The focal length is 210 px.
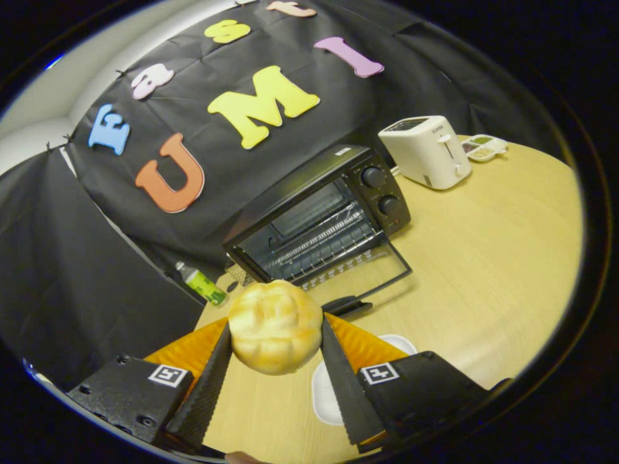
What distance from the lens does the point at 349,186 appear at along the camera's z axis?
0.34 meters

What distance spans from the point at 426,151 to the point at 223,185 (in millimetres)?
657

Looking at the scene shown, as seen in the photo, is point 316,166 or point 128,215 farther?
point 128,215

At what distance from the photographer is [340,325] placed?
0.12 meters

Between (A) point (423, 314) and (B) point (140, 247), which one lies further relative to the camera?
(B) point (140, 247)

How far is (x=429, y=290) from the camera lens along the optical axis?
255 millimetres

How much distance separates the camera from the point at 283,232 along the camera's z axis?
0.58 metres

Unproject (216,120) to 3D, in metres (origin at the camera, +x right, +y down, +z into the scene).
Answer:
(-0.331, -0.500, 0.645)

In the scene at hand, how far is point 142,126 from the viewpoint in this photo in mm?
596

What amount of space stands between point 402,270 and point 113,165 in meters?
1.20

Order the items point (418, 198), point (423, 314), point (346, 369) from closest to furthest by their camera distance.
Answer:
point (346, 369) < point (423, 314) < point (418, 198)

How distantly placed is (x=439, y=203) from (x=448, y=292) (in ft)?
0.78

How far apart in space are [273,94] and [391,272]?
76.6 centimetres

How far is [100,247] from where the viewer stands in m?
0.54

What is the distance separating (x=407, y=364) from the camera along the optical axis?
0.07m

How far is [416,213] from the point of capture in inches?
16.22

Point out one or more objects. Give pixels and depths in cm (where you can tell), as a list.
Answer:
- round golden bread bun [275, 327]: 11.1 cm
- black toaster oven [320, 216]
- green bottle [202, 282]: 53.9 cm
- wire rack [323, 241]
- small compartment dish [483, 147]
- white pop-up toaster [427, 151]: 34.4 cm

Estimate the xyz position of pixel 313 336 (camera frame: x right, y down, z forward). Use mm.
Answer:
(4, 72, 114)
